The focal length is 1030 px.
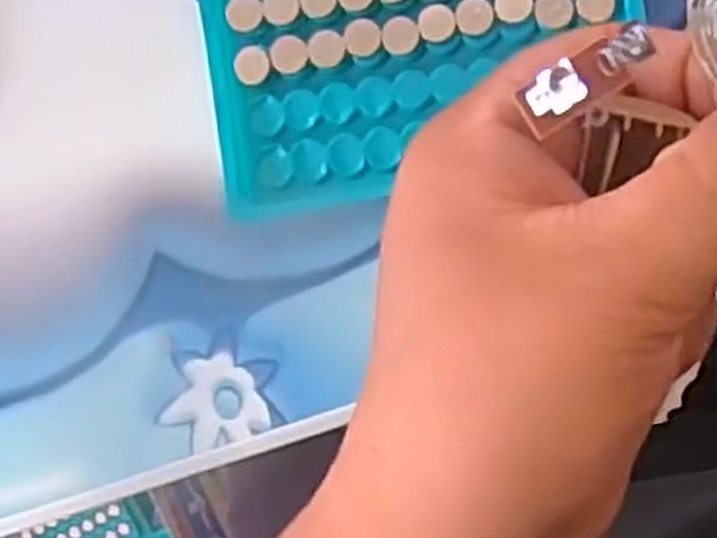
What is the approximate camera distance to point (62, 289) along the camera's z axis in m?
0.331

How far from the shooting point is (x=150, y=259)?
0.326 meters

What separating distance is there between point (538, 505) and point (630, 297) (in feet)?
0.128

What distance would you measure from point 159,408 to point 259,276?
0.052m

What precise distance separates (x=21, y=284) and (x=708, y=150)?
0.232 metres

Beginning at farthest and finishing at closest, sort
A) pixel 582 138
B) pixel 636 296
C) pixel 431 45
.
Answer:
pixel 431 45 → pixel 582 138 → pixel 636 296

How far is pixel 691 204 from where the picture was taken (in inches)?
6.66

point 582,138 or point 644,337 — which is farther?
point 582,138

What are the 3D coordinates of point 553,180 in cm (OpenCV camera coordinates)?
(3.7, -1.7, 19.1)

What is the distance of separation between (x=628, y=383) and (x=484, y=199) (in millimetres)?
42

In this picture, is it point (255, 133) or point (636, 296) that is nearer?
point (636, 296)

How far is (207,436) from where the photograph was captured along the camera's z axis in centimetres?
32.5

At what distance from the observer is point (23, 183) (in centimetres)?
33.3

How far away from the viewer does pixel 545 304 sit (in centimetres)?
17.4

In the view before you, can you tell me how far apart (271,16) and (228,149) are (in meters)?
0.042

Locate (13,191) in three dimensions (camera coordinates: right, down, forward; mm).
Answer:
(-108, -25, 334)

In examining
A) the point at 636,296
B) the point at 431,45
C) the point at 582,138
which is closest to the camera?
the point at 636,296

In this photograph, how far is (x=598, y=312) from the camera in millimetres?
170

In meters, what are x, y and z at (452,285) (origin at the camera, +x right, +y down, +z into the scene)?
(0.017, 0.003, 0.184)

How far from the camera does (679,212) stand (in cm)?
16.9

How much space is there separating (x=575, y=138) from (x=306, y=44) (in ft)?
0.435

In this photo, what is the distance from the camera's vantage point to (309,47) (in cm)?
30.8
